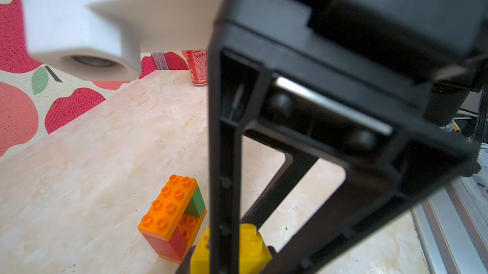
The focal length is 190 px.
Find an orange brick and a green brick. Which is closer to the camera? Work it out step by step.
Orange brick: at (157, 226), depth: about 17.1 cm
Green brick: at (195, 207), depth: about 21.8 cm
Depths: 17.1 < 21.8
Answer: orange brick
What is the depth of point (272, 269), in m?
0.062
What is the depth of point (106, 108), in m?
0.541
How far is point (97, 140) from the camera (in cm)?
41.7
